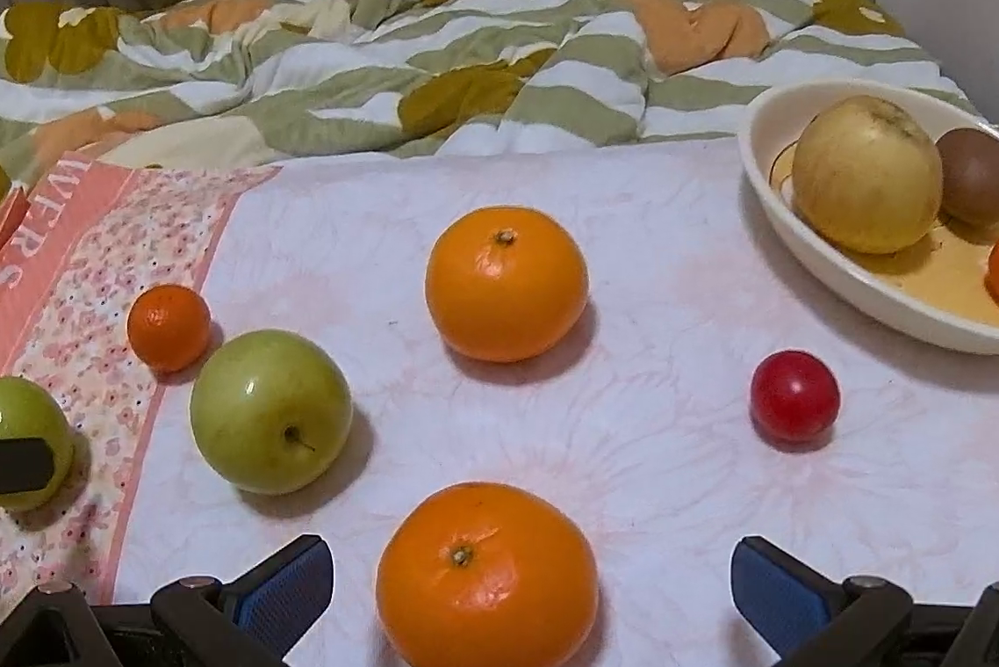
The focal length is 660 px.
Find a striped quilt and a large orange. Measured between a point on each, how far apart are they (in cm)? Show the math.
Striped quilt: pixel (384, 51), depth ≈ 80.6 cm
Large orange: pixel (485, 583), depth ≈ 15.2 cm
Difference across the image ≈ 54.3 cm
Depth difference = 80.6 - 15.2 = 65.4 cm
Straight-line distance = √(difference across the image² + depth difference²) = √(54.3² + 65.4²) = 85.0 cm
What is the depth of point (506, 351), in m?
0.228
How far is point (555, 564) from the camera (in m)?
0.156
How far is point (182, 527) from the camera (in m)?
0.209
